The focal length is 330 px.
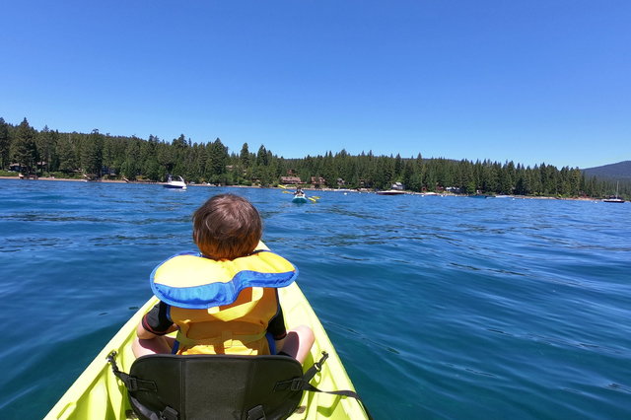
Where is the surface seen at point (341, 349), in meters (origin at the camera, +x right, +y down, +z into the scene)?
(0.38, 2.03, 4.78)

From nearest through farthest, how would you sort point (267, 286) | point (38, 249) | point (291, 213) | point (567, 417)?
point (267, 286) < point (567, 417) < point (38, 249) < point (291, 213)

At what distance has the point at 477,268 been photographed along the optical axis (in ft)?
33.7

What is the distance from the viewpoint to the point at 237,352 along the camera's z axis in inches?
84.8

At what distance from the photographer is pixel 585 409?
3.69 metres

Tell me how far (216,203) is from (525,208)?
66.0 meters

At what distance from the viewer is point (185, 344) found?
7.05ft

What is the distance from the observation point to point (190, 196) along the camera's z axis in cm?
4919

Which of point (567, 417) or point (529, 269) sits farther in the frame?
point (529, 269)

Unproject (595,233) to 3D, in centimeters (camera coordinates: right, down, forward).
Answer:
(1956, 162, 2294)

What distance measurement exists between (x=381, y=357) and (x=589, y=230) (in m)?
28.2

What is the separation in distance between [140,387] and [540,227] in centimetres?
2943

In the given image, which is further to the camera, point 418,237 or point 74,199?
point 74,199

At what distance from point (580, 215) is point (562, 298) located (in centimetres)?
4623

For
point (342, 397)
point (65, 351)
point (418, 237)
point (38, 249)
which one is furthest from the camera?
point (418, 237)

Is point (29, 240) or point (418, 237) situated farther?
point (418, 237)

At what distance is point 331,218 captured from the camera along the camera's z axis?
83.6 feet

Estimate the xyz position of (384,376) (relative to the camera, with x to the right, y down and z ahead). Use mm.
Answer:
(869, 2106, 4156)

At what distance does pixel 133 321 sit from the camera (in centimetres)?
357

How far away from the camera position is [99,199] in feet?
104

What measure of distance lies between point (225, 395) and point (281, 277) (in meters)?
0.79

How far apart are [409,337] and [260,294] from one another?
3.87 metres

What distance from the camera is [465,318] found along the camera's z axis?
6125 millimetres
